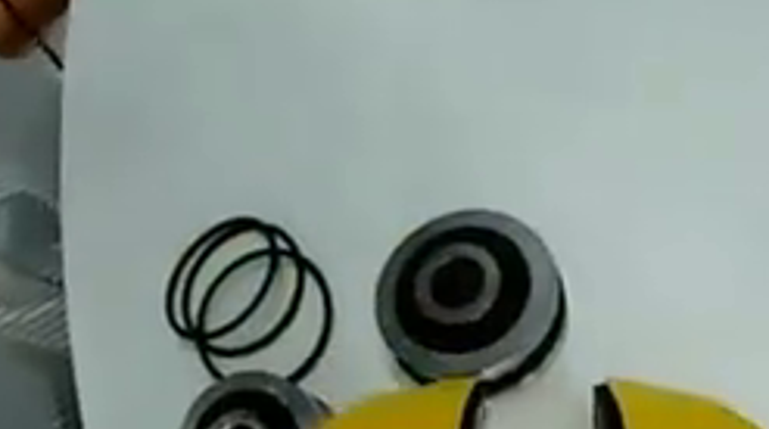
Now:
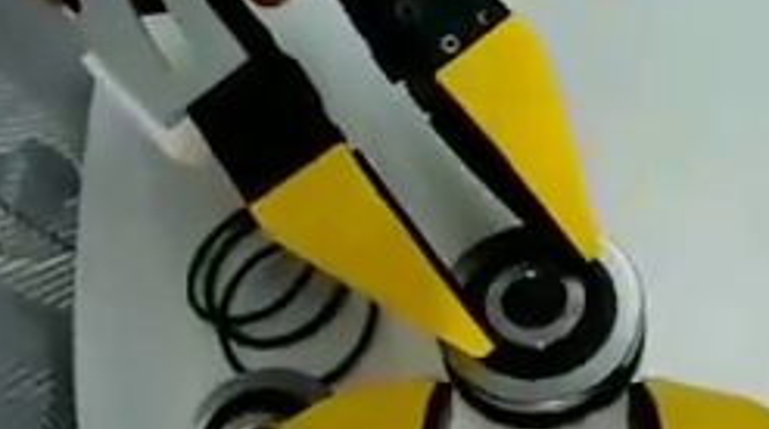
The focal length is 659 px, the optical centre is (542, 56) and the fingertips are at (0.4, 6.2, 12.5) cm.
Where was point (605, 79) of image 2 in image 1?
[527, 59]
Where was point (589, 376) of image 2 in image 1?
[513, 347]
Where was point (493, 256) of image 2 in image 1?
[421, 246]
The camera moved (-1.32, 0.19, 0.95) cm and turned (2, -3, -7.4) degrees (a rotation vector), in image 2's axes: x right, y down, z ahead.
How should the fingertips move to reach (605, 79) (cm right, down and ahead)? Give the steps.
Same point in image 1: (527, 59)
Lens distortion: small
With the camera's turn undone = (527, 59) rotated by (-2, 3, 7.4) degrees = (560, 82)
Disparity in x = 560 - 605 = -45 px
Pixels from centre = 560 - 542 = 18 px
Depth = (focal length * move right - pixels from centre * move ahead) / disparity = (659 * (-1.32) - 18 * 0.95) / (-45) = (-869.88 - 17.1) / (-45) = -886.98 / (-45) = 19.7 cm
Right of the camera = (x - centre x) * depth / focal length = (605 - 542) * 19.7 / 659 = 1.9 cm
Down from the camera = (y - centre y) * depth / focal length = (79 - 56) * 19.7 / 659 = 0.7 cm
Offset = (right, down, depth) - fingertips = (1.9, 0.7, 19.7) - (0.4, 6.2, 12.5) = (1.5, -5.5, 7.2) cm
Between the fingers? no
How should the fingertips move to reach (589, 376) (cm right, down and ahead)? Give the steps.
Same point in image 1: (513, 347)
Lens distortion: too large to triangulate
Estimated depth ~ 11.3 cm
Right of the camera ~ 0.9 cm
Down from the camera ~ 6.0 cm
Offset = (right, down, depth) - fingertips = (0.9, 6.0, 11.3) - (0.4, 6.2, 12.5) = (0.5, -0.2, -1.2) cm
Between the fingers? yes
